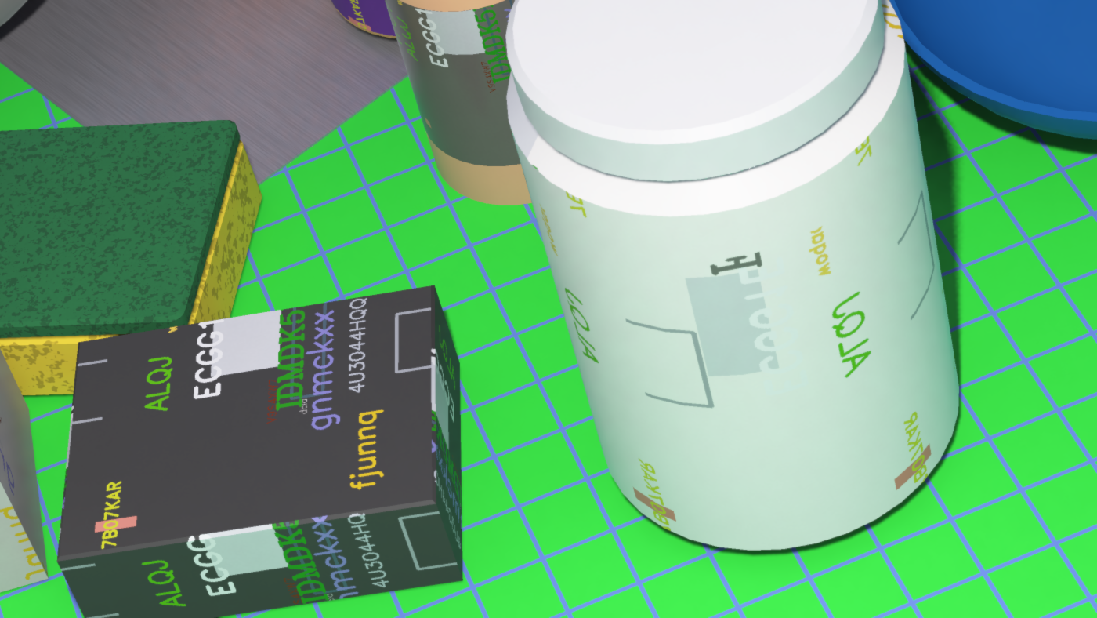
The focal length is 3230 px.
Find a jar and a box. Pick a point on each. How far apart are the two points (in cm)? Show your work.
Jar: at (740, 255), depth ~ 69.5 cm
Box: at (265, 460), depth ~ 78.5 cm
Difference in the image plane ~ 12.0 cm
Depth difference = 78.5 - 69.5 = 9.0 cm
Straight-line distance = sqrt(difference in the image plane**2 + depth difference**2) = sqrt(12.0**2 + 9.0**2) = 15.0 cm
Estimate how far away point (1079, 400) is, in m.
0.788
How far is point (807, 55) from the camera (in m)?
0.683
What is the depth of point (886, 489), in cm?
76.3
